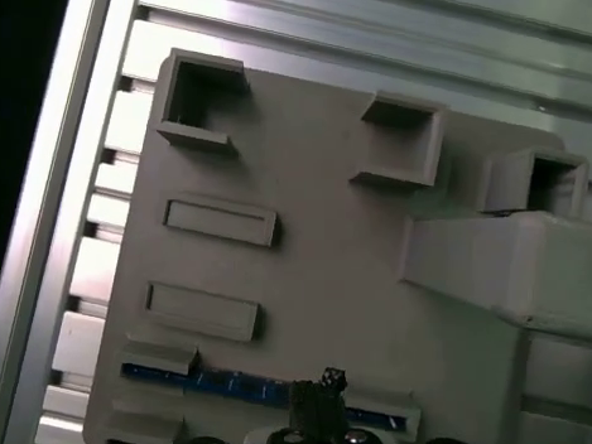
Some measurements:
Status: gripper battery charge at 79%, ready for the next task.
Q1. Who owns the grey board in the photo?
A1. Can't tell from the photo

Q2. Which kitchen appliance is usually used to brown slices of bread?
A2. A toaster

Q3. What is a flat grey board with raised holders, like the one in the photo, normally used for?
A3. It is used to hold parts in set places.

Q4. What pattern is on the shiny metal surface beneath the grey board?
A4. Long parallel grooves

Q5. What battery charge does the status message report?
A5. 79%

Q6. Work out how far pixel (x=403, y=10) is from the camera's viewpoint.
A6. From the viewpoint of this photo, pixel (x=403, y=10) is 26.7 cm away.

